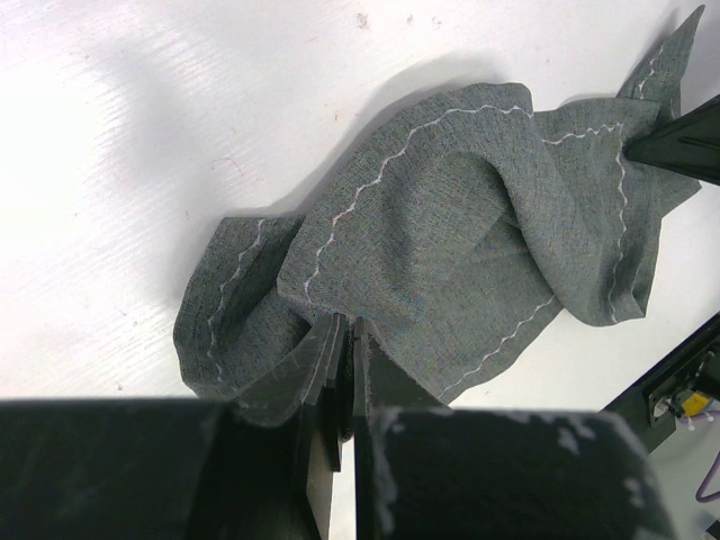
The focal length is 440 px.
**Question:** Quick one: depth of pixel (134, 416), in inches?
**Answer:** ~1.3 inches

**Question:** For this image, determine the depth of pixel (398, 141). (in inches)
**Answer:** ~9.4 inches

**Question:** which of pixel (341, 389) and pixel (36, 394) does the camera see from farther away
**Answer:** pixel (36, 394)

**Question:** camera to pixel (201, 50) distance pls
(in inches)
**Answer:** ~8.2 inches

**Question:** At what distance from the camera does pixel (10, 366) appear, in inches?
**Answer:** ~8.8 inches

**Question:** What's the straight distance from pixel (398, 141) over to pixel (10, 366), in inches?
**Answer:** ~9.2 inches

